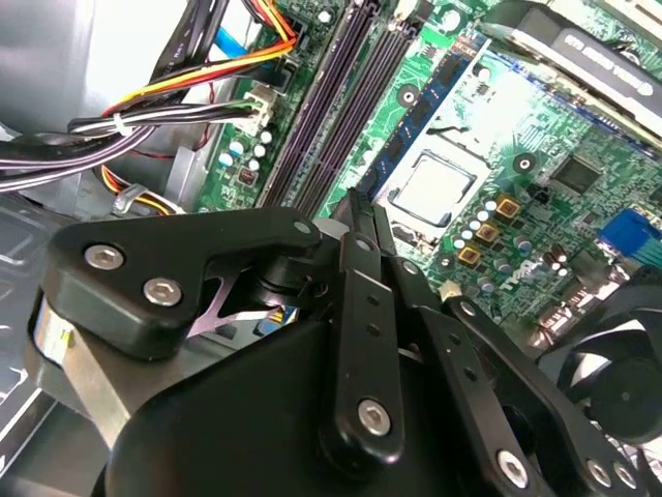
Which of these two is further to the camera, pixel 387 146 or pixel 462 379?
pixel 387 146

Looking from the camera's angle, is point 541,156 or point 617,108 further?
point 541,156

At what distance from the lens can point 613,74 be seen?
0.134 m

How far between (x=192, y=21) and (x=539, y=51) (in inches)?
4.78

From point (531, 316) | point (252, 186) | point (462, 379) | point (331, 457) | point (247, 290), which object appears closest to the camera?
point (331, 457)

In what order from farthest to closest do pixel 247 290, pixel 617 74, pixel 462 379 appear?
1. pixel 617 74
2. pixel 247 290
3. pixel 462 379

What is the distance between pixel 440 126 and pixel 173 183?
160 mm

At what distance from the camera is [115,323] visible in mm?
67

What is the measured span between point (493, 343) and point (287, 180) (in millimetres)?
156

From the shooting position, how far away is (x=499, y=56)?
0.194m

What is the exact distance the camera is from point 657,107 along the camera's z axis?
5.47 inches

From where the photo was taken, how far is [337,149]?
224 mm

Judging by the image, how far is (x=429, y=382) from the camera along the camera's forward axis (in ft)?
0.280

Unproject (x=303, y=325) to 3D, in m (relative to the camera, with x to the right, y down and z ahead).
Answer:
(-0.005, 0.017, 0.086)

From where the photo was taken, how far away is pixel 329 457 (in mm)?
60

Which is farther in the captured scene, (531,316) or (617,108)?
(531,316)

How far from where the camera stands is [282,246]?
4.09 inches

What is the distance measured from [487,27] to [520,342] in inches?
8.34

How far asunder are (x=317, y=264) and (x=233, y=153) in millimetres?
139

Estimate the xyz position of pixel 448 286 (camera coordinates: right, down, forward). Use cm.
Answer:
(7.7, 2.6, 26.5)

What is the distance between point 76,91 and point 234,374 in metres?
0.243

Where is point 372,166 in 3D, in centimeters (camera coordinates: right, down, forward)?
(2.4, -4.4, 22.7)

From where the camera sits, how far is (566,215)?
238 mm
